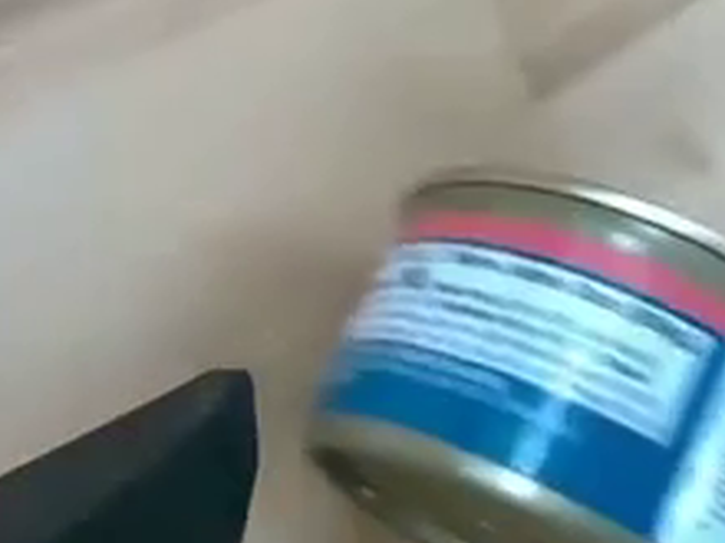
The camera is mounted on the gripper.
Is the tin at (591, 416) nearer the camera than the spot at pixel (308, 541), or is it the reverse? tin at (591, 416)
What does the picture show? A tilted tin with a blue, white and red label is near a pale surface, with a dark gripper finger at the lower left.
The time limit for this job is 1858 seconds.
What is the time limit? 1858 seconds
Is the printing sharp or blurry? Blurry
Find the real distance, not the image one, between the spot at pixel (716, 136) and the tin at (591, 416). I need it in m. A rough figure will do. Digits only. 0.16
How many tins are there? There is one tin.
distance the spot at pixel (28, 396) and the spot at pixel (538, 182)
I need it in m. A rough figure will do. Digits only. 0.08
